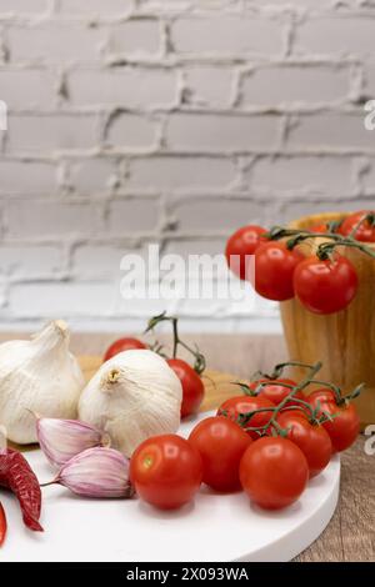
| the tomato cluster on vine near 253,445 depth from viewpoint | 56.5 cm. |
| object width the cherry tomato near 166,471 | 3.0 cm. |
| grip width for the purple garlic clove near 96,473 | 2.1 cm. |
